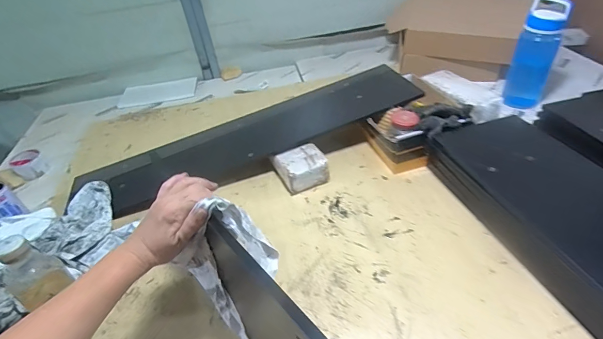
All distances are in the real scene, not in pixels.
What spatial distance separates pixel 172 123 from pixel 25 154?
0.494m

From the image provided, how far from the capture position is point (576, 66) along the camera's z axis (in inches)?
50.16

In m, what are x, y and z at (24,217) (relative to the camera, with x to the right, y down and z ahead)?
(-0.691, 0.120, 0.855)

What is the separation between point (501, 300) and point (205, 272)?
489 mm

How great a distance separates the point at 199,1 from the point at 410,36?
2.523 feet

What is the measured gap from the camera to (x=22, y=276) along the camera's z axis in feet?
1.792

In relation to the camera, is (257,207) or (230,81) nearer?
(257,207)

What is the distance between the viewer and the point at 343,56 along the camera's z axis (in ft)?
4.913

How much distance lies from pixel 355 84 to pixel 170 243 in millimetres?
737

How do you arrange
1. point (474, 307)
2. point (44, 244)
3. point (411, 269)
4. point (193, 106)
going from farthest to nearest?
point (193, 106)
point (44, 244)
point (411, 269)
point (474, 307)

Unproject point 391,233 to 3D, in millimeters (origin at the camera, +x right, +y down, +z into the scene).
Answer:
(187, 133, 714)

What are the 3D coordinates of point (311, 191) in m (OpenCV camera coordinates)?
(0.025, 0.055, 0.839)

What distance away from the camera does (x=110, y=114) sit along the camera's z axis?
1348 mm

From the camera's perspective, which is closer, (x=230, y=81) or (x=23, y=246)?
(x=23, y=246)

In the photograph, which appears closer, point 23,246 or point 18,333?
point 18,333

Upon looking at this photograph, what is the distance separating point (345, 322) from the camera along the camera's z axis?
22.66 inches

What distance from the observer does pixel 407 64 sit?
1257 mm

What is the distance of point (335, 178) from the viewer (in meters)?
0.862

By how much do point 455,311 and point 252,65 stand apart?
4.117ft

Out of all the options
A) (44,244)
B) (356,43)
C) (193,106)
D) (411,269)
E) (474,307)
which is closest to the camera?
(474,307)

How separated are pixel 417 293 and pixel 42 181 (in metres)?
1.105

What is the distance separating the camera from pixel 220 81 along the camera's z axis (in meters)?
1.393

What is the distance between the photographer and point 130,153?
106.5 centimetres
